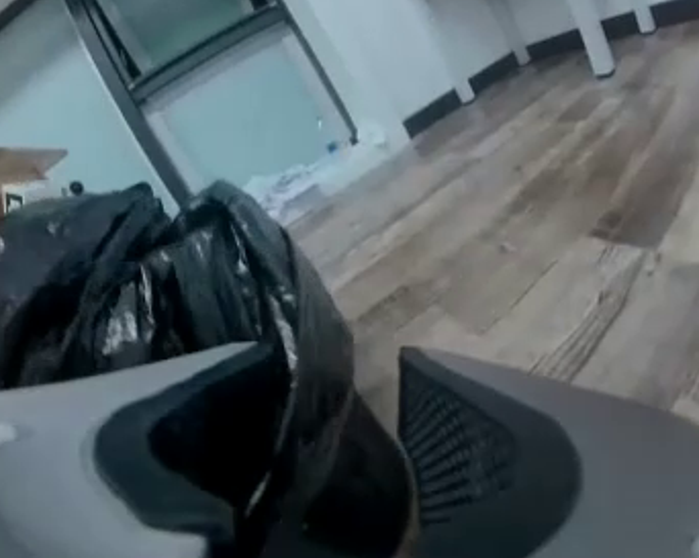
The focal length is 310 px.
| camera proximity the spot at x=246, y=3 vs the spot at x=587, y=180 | the spot at x=587, y=180 |
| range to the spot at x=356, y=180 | 1.24 m |
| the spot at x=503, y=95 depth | 1.10 m |
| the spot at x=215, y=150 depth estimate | 1.36 m |
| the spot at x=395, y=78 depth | 1.22 m |
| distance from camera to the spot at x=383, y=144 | 1.28 m |
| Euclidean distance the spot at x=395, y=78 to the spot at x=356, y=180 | 0.55 m |
